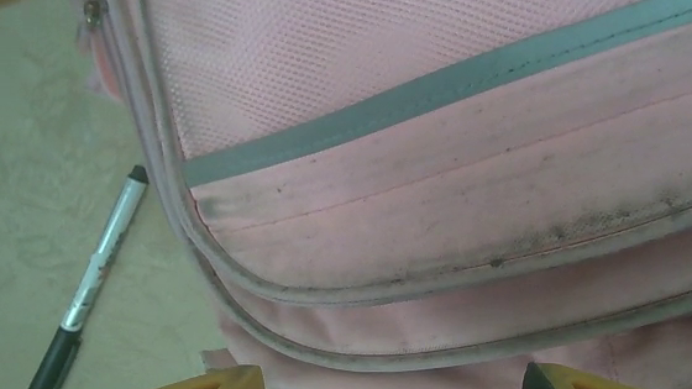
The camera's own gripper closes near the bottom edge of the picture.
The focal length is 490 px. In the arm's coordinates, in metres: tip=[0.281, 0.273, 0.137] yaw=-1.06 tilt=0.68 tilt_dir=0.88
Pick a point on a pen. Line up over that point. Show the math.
Pen: pixel (93, 283)
Where the gripper would land: (449, 353)
Gap right in the picture ≈ -0.220 m
Gap up in the picture ≈ 0.024 m
Picture right, in the arm's axes = (cos(yaw), sin(yaw)) = (cos(-1.06), sin(-1.06)) = (0.489, -0.872)
Picture up, in the arm's axes = (-sin(yaw), cos(yaw)) = (0.872, 0.489)
Move = gap right × picture right + gap up × picture up = -0.220 × (0.489, -0.872) + 0.024 × (0.872, 0.489) = (-0.087, 0.204) m
New position = tip + move = (0.281, 0.273) + (-0.087, 0.204) = (0.194, 0.477) m
Length of the move = √((-0.087)² + 0.204²) = 0.222 m
Lined up already (within 0.02 m)? 0.222 ≥ 0.02, so no
